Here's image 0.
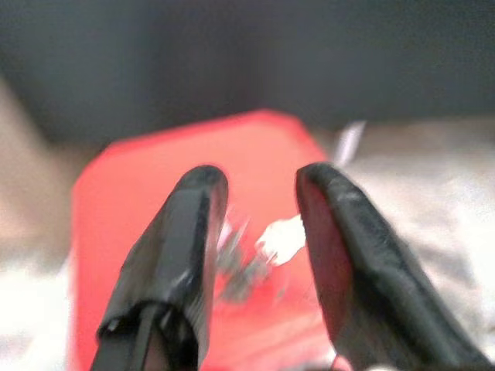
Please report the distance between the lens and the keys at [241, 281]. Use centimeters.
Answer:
Around 24.0 centimetres
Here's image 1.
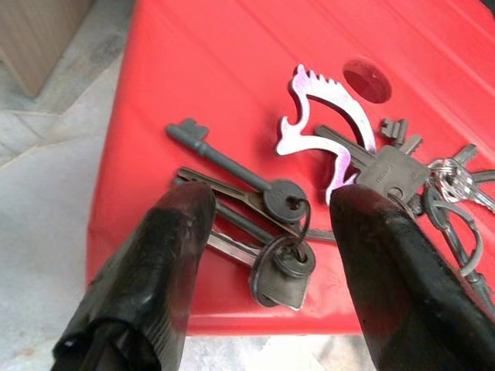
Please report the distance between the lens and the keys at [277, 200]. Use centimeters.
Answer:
Around 12.2 centimetres
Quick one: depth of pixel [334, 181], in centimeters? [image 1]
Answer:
Around 13.5 centimetres
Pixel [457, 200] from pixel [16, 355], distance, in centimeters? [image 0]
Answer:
Around 112.2 centimetres
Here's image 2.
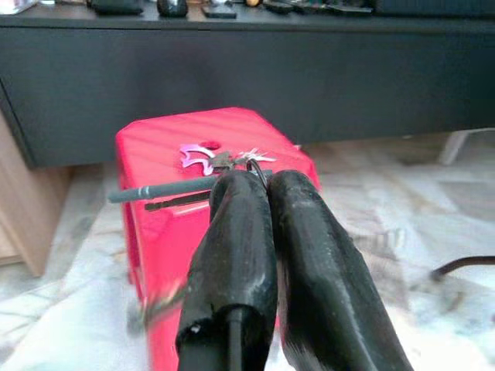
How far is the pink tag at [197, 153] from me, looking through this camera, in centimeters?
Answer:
Around 44.1 centimetres
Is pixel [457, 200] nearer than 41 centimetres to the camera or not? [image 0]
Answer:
No
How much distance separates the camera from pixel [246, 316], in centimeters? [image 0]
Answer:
Around 22.7 centimetres
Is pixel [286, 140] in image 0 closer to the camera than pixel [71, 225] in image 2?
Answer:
Yes
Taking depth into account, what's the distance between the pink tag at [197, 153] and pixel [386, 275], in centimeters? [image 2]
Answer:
Around 68.1 centimetres
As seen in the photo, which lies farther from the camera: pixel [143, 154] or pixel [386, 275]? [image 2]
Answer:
Pixel [386, 275]
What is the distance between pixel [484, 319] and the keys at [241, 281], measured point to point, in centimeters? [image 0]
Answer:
Around 70.2 centimetres
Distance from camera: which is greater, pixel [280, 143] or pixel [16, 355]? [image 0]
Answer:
Pixel [16, 355]
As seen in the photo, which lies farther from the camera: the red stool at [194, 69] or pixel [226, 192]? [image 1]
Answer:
The red stool at [194, 69]
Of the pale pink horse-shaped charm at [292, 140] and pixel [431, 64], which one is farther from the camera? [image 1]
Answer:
Pixel [431, 64]
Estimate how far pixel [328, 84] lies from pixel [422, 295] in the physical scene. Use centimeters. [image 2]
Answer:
Around 61.6 centimetres
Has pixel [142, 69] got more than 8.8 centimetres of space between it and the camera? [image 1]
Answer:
Yes
